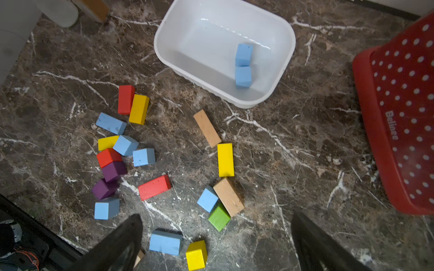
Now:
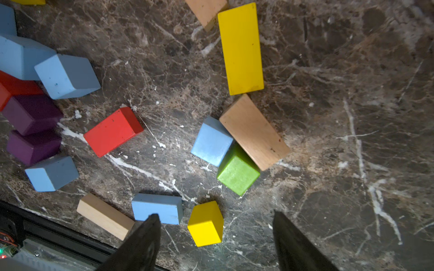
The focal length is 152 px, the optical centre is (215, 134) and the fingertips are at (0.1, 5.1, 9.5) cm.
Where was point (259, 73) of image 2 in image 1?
[232, 169]
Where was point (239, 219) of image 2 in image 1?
[217, 257]
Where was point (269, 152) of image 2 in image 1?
[234, 207]
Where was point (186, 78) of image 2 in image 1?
[199, 164]
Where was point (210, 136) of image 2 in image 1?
[207, 194]
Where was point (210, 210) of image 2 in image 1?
[200, 244]
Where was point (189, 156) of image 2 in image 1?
[193, 207]
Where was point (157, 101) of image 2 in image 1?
[182, 173]
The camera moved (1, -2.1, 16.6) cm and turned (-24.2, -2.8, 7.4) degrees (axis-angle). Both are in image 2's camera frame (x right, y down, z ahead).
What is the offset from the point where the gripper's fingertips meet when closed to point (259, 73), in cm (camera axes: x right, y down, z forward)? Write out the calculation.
In image 1: (232, 169)
Lens distortion: small, but non-square pixels can throw off triangulation
Depth by eye ~ 12.7 cm
Right of the camera ~ 3.7 cm
Down from the camera ~ -4.7 cm
Offset = (right, down, depth) - fingertips = (3.7, -4.7, 12.7) - (0.1, 5.1, 9.5) = (3.6, -9.8, 3.2) cm
If I closed now, would that point be between the fingertips? no
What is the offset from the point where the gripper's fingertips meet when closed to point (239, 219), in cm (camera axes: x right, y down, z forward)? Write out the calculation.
In image 1: (217, 257)
Lens distortion: small, but non-square pixels can throw off triangulation
Depth by eye ~ 19.2 cm
Right of the camera ~ 3.0 cm
Down from the camera ~ 10.1 cm
Offset = (right, down, depth) - fingertips = (3.0, 10.1, 19.2) - (0.1, 5.1, 9.5) = (2.9, 5.0, 9.7) cm
If I closed now, would that point be between the fingertips? no
